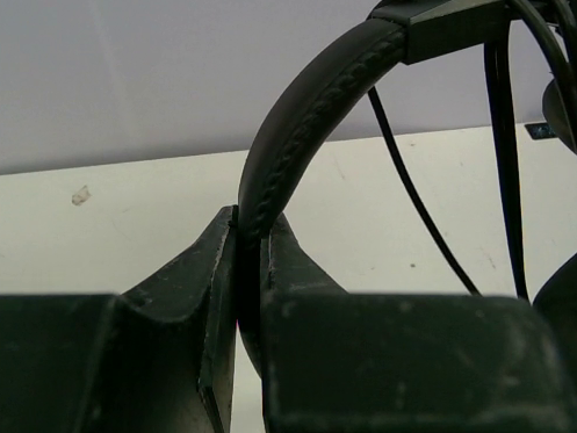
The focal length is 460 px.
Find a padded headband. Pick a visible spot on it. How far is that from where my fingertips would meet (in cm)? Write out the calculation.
Where the fingertips would meet: pixel (254, 220), depth: about 14.9 cm
Padded headband: pixel (303, 125), depth: about 11.1 cm
Forward = object depth - fingertip depth = 11.1 - 14.9 = -3.8 cm
Right of the fingertips: about 1.3 cm
Down from the fingertips: about -2.7 cm
Straight-line distance = sqrt(forward^2 + right^2 + down^2) = sqrt((-3.8)^2 + 1.3^2 + (-2.7)^2) = 4.8 cm
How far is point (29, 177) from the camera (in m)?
0.658
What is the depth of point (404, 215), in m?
0.653
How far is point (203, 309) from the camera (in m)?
0.070
